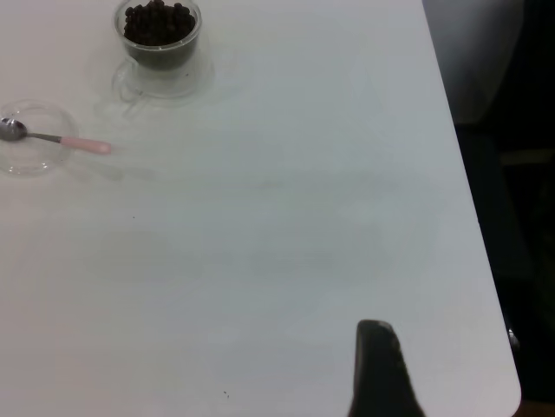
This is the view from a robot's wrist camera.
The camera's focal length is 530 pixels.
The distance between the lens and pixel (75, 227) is 19 inches.
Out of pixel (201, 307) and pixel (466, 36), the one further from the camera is pixel (466, 36).
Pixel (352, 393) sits 17 inches from the camera.
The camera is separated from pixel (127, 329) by 18 inches.
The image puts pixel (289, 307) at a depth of 18 inches.
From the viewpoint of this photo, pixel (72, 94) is 22 inches away.
